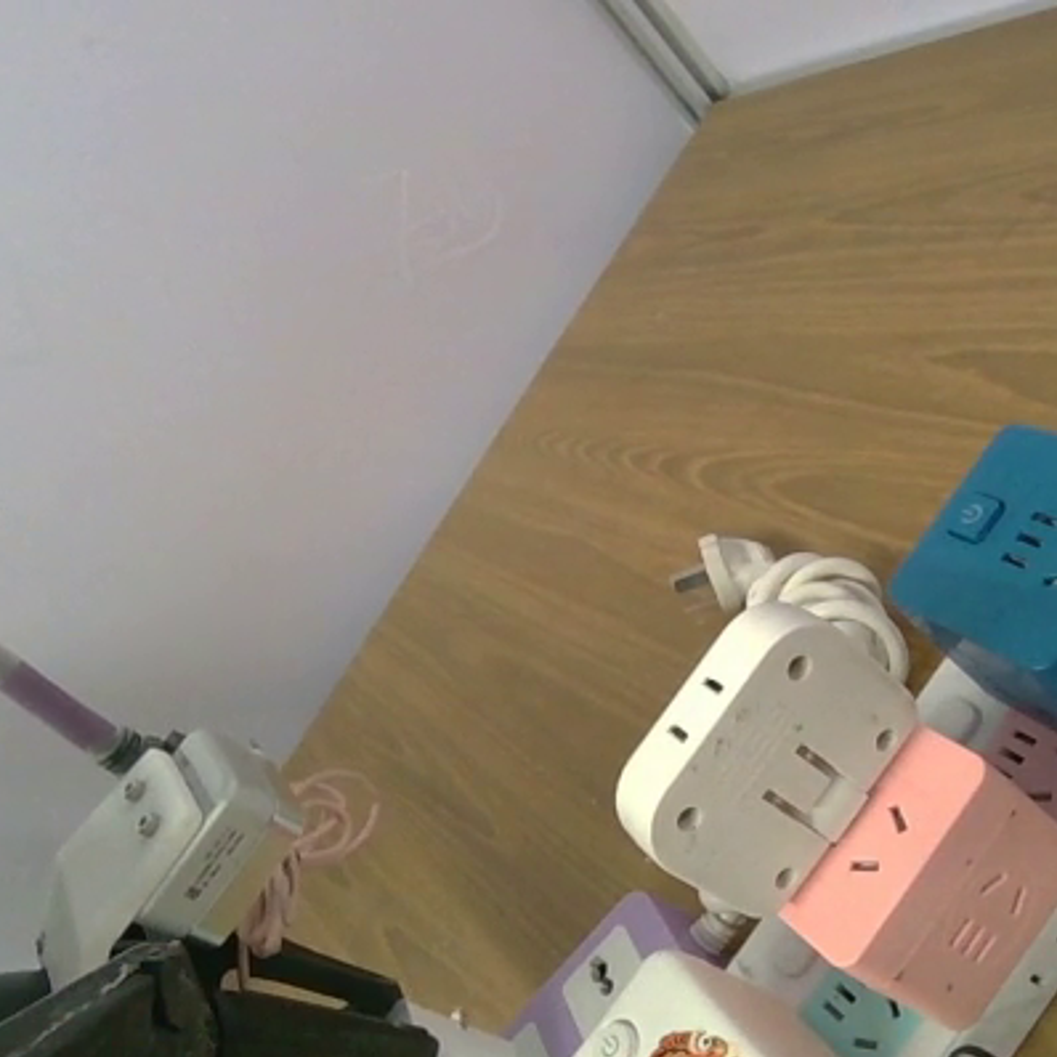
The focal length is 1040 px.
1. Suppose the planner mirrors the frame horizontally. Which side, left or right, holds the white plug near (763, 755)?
Left
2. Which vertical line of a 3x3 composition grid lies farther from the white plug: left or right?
Left
